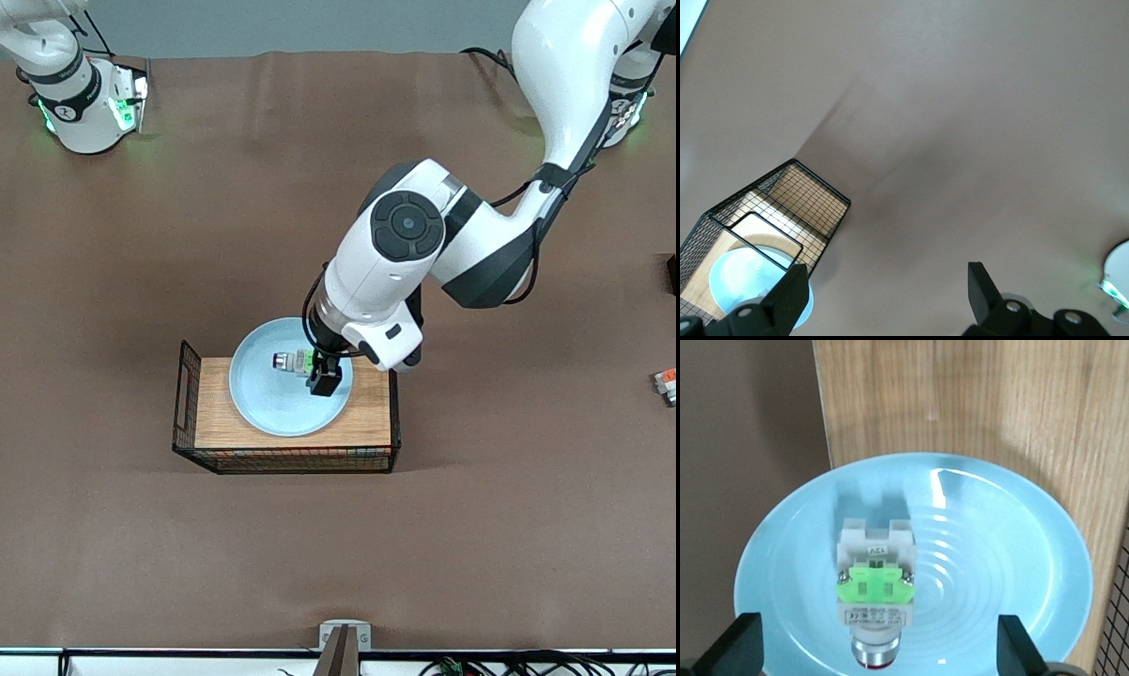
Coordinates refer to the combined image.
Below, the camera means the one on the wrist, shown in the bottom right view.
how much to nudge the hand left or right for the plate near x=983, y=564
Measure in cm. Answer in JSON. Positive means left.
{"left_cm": -5.3}
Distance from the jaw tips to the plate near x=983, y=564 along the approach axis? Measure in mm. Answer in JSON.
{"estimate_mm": 54}
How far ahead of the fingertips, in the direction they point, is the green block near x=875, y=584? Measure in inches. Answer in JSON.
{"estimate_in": 0.8}
